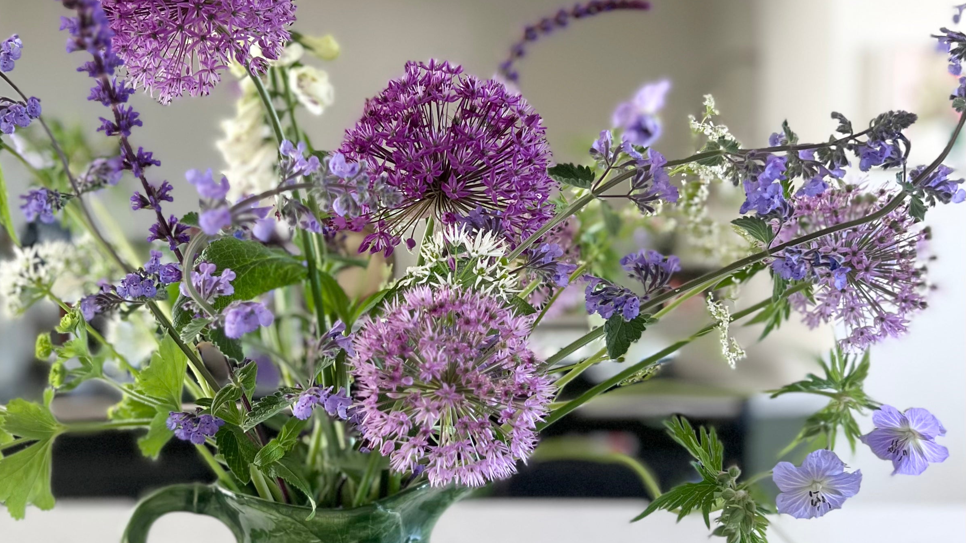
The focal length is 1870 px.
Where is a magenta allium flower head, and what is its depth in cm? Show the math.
Location: (451, 153)
Opposite edges: (348, 131), (548, 174)
Span in the image = √((548 - 348)² + (174 - 131)²) = 205 px
Actual span ≈ 8.1 cm
Distance = focal length × actual span / span in the image = 1870 × 8.1 / 205 = 73.9 cm
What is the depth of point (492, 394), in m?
0.719
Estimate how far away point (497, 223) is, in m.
0.753
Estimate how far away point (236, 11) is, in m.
0.728
